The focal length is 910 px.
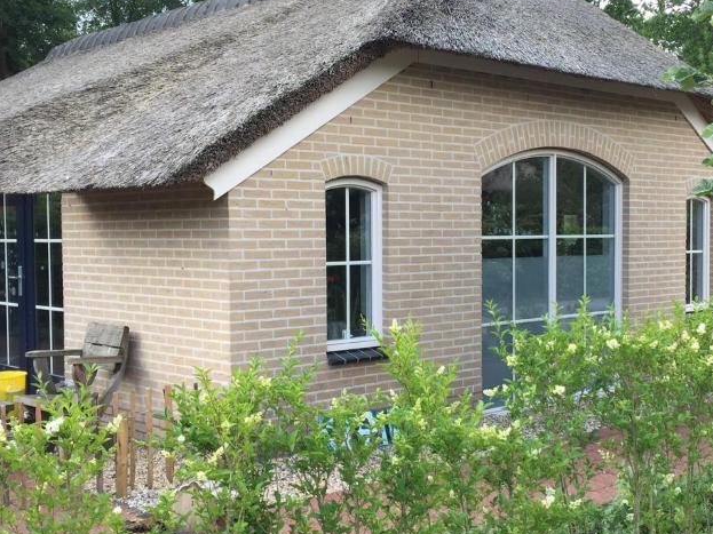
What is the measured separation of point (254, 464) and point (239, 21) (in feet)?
28.3

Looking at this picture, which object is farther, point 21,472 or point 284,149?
point 284,149

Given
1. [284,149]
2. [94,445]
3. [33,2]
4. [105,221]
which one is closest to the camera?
[94,445]

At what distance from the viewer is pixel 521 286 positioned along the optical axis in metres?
8.76

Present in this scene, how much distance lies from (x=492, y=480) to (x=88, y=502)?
51.3 inches

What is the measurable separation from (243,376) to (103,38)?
42.5 ft

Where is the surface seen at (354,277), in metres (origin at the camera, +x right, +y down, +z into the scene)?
(-0.01, 0.09, 7.58)

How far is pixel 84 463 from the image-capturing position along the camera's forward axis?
251 centimetres

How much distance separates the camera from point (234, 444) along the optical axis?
2.85m

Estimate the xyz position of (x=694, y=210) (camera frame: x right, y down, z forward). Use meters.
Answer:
(4.04, -0.67, 10.63)

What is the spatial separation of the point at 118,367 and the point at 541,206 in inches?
165

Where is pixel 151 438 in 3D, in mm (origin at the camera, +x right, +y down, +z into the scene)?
(-1204, 1016, 5519)

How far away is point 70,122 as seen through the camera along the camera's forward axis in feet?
27.7

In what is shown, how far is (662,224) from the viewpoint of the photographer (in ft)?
32.3

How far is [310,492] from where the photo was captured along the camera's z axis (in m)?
2.99

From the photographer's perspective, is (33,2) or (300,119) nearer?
(300,119)

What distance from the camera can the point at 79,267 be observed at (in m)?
8.50

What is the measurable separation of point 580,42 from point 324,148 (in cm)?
318

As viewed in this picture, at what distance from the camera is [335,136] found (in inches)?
282

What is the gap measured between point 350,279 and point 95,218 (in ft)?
7.81

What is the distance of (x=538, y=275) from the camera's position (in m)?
8.89

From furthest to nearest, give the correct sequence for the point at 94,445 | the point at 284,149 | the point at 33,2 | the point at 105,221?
the point at 33,2
the point at 105,221
the point at 284,149
the point at 94,445

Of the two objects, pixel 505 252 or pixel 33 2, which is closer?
pixel 505 252
